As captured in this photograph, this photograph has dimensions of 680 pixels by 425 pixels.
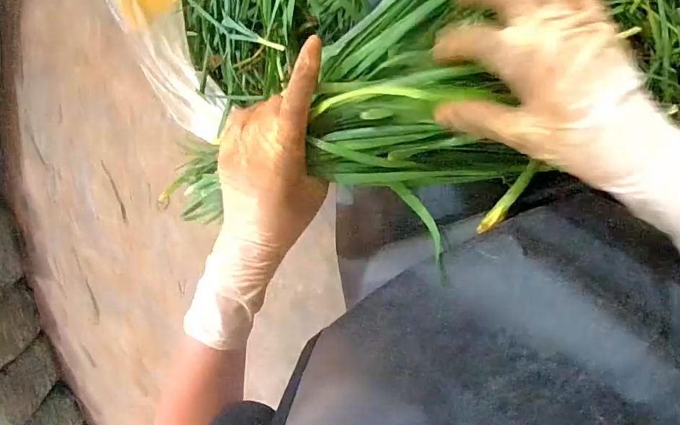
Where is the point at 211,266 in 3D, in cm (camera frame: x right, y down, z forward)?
(-10.3, 4.1, 34.3)

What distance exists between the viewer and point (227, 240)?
332 millimetres

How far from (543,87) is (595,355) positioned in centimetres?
14.7

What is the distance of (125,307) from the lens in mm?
1311

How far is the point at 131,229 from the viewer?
1142mm

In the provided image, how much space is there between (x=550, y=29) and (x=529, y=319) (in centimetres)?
16.6

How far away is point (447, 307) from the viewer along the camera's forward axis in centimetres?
26.9

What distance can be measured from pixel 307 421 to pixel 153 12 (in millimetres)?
565

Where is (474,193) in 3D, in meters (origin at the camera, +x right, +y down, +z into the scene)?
(0.109, -0.016, 0.350)

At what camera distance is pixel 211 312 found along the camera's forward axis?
340 mm

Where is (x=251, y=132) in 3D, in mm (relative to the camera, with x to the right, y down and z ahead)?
(-64, -56, 310)

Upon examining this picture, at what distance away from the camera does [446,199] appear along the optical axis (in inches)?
13.86

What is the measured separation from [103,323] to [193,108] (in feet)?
3.944

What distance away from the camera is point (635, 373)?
18.3 cm

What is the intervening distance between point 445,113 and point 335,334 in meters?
0.149

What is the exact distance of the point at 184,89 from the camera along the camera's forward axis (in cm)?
56.8

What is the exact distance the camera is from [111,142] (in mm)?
1083
